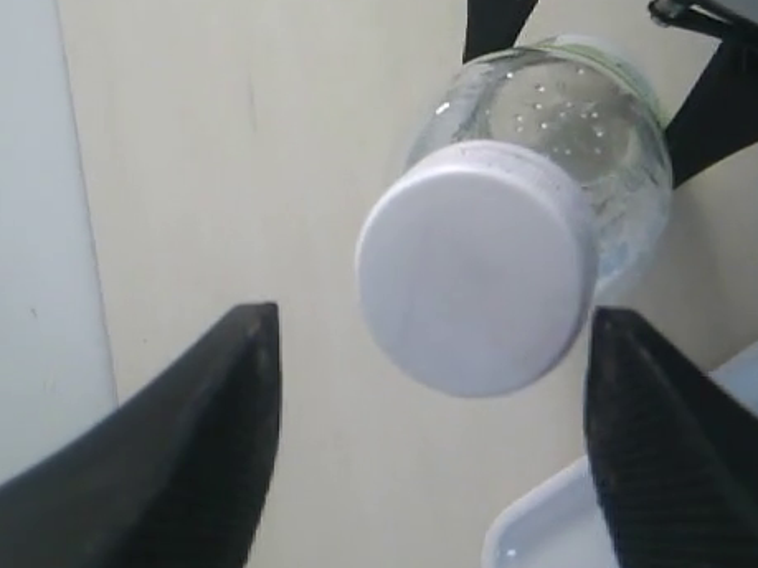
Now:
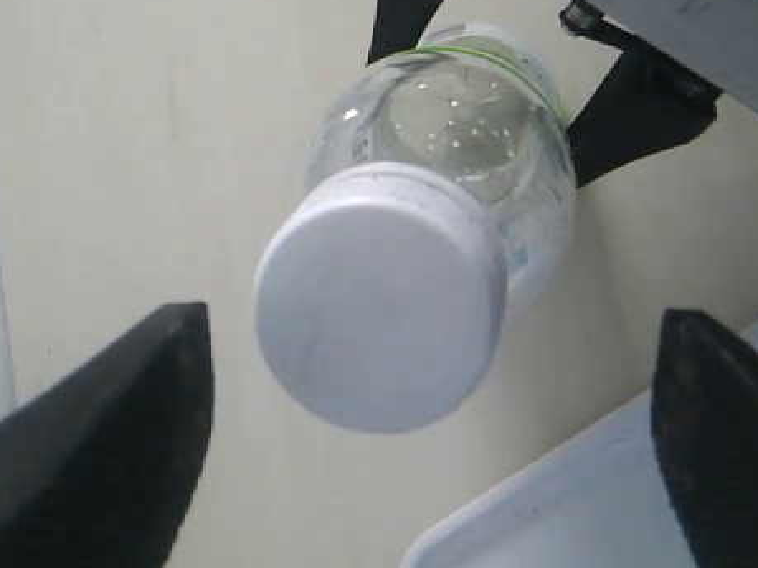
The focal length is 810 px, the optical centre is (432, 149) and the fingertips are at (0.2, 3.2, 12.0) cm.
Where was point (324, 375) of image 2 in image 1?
[421, 338]
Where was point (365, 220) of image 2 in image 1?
[460, 187]
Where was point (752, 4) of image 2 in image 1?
out of view
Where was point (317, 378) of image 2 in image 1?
[414, 342]
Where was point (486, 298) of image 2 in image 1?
[575, 259]
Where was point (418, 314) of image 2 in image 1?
[509, 272]
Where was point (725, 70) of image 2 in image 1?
out of view
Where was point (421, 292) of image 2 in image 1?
[512, 251]
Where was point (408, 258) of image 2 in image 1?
[500, 220]
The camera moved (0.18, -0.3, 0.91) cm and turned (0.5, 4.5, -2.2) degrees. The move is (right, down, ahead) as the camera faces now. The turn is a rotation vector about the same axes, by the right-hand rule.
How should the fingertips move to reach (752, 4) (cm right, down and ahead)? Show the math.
Same point in image 1: out of view, so can't triangulate
Depth by eye ≈ 13.4 cm
Right of the camera = (x − centre x) × depth ÷ focal length = (752 − 432) × 13.4 ÷ 810 = 5.3 cm
Down from the camera = (y − centre y) × depth ÷ focal length = (4 − 149) × 13.4 ÷ 810 = -2.4 cm
Offset = (right, down, depth) − fingertips = (5.3, -2.4, 13.4) − (0.2, 3.2, 12.0) = (5.1, -5.6, 1.4) cm
If I closed now, would that point be between the fingertips? no
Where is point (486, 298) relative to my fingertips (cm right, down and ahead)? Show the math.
Same point in image 1: (575, 259)
Lens distortion: small
Without the rotation = (575, 259) rotated by (-0.5, -4.5, 2.2) degrees = (506, 269)
Disparity in y = 269 − 298 = -29 px
Pixels from centre = 269 − 149 = 120 px
Depth = (focal length × move down − pixels from centre × move ahead) ÷ disparity = (810 × (-0.3) − 120 × 0.91) ÷ (-29) = (-243 − 109.2) ÷ (-29) = -352.2 ÷ (-29) = 12.1 cm
Right of the camera = (x − centre x) × depth ÷ focal length = (486 − 432) × 12.1 ÷ 810 = 0.8 cm
Down from the camera = (y − centre y) × depth ÷ focal length = (298 − 149) × 12.1 ÷ 810 = 2.2 cm
Offset = (right, down, depth) − fingertips = (0.8, 2.2, 12.1) − (0.2, 3.2, 12.0) = (0.6, -1.0, 0.1) cm
If I closed now, would that point be between the fingertips? yes
